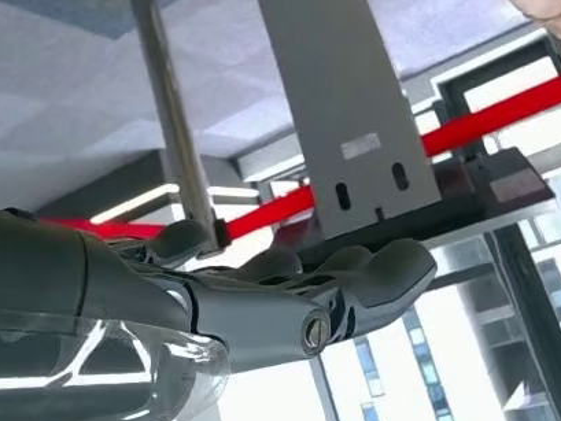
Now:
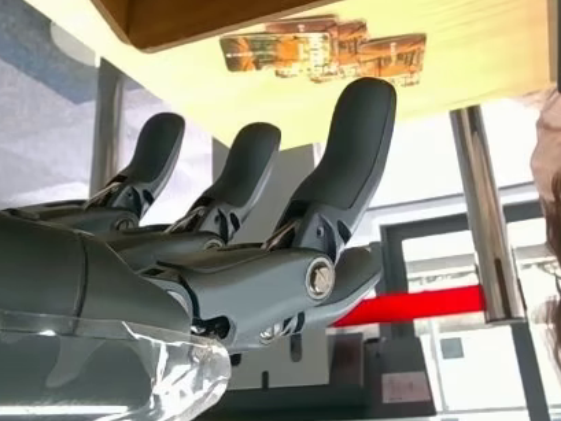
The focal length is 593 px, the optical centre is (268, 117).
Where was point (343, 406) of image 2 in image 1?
[459, 217]
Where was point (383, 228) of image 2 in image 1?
[441, 86]
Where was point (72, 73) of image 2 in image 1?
[102, 7]
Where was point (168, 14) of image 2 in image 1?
out of view
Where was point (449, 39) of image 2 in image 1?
out of view
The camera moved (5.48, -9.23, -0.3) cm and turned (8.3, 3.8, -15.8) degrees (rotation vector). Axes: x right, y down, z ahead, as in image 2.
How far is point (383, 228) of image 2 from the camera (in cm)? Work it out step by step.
Match in image 1: (441, 86)
Lens distortion: small
With the camera's turn undone = (441, 86) rotated by (-8.3, -3.8, 15.8) degrees = (391, 213)
Parallax in y = 213 - 228 = -15 px
Pixels from centre = 213 - 117 = 96 px
Depth = (focal length * move down - pixels from centre * move ahead) / parallax = (593 * (-9.23) - 96 * (-0.3)) / (-15) = (-5473.39 - (-28.8)) / (-15) = -5444.59 / (-15) = 363.0 cm
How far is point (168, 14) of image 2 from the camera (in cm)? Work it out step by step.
Match in image 1: out of view, so can't triangulate
Depth: about 22.3 cm
